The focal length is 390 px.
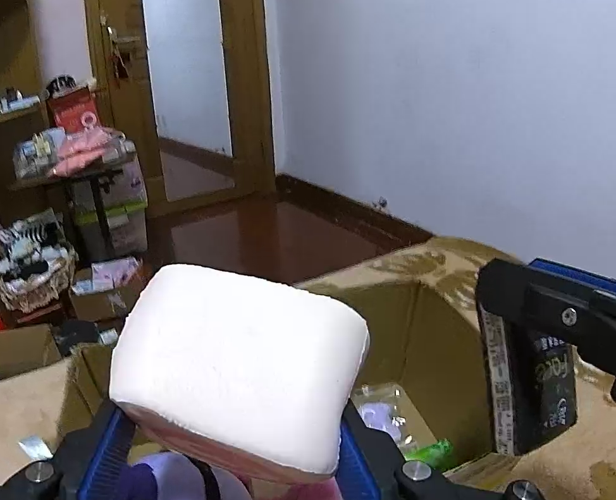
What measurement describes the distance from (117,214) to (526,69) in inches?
59.57

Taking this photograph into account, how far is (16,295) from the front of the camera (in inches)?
35.31

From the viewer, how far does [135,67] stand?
153.2cm

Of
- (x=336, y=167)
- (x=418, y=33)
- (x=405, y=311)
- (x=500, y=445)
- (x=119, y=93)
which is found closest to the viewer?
(x=500, y=445)

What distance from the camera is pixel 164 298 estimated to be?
0.105 meters

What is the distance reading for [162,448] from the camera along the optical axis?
25.0 centimetres

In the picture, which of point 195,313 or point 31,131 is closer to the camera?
point 195,313

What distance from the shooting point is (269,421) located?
85mm

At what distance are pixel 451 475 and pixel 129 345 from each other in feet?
0.441

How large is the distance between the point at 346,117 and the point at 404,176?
0.394 metres

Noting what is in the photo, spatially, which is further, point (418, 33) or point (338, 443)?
point (418, 33)

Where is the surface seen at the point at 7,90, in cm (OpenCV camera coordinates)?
(-97.8, -59.7, 96.4)

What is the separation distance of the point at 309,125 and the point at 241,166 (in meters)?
0.442

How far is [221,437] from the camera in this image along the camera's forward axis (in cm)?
8.2

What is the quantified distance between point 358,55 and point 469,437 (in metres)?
1.609

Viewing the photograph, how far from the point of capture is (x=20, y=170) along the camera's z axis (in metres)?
0.951

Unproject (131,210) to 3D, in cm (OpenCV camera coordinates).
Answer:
(-66.6, -16.2, 137.9)

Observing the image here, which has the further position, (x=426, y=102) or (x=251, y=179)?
(x=251, y=179)

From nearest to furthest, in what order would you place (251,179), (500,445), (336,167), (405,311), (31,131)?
(500,445) → (405,311) → (31,131) → (336,167) → (251,179)

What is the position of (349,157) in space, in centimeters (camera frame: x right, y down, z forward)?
(20.1, -43.0, 177.6)

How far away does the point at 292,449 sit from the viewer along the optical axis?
0.082m

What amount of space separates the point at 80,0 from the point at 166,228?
1198mm

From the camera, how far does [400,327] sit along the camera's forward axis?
0.287 metres
